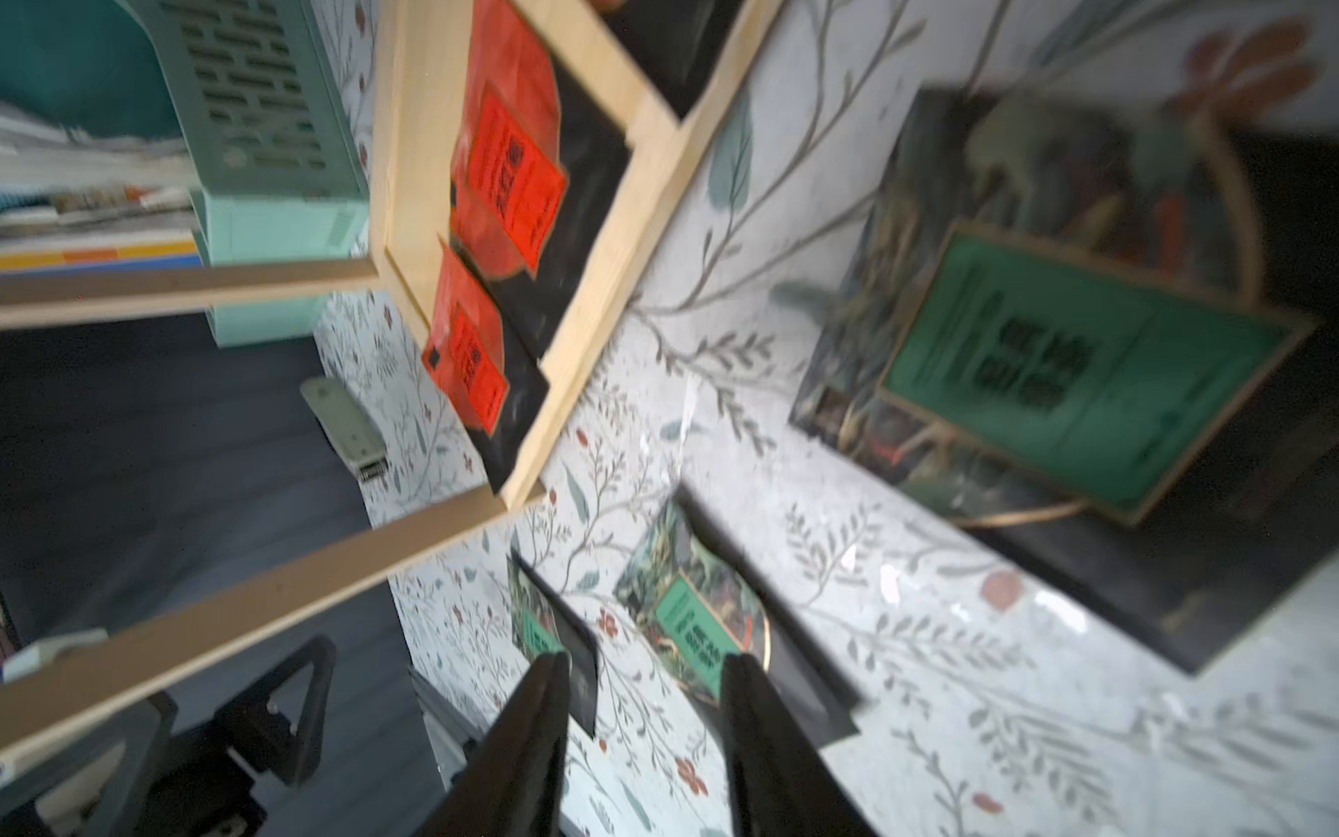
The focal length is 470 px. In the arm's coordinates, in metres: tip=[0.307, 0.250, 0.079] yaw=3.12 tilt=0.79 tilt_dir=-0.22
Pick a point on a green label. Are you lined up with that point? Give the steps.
Green label: pixel (1081, 367)
Going straight down, the gripper lands at: (816, 533)
Offset right in the picture ~ 0.048 m
Offset up in the picture ~ 0.058 m
Picture right, in the arm's axes = (cos(yaw), sin(yaw)) = (cos(3.12), sin(3.12)) = (-1.000, 0.022)
Picture up, in the arm's axes = (-sin(yaw), cos(yaw)) = (-0.022, -1.000)
Move = offset right * picture right + offset up * picture up = 0.048 * (-1.000, 0.022) + 0.058 * (-0.022, -1.000) = (-0.049, -0.057) m
New position = tip + move = (0.307, 0.250) + (-0.049, -0.057) = (0.258, 0.193) m
Length of the move = sqrt((-0.049)**2 + (-0.057)**2) = 0.075 m
Lined up (within 0.02 m)? 0.075 >= 0.02, so no
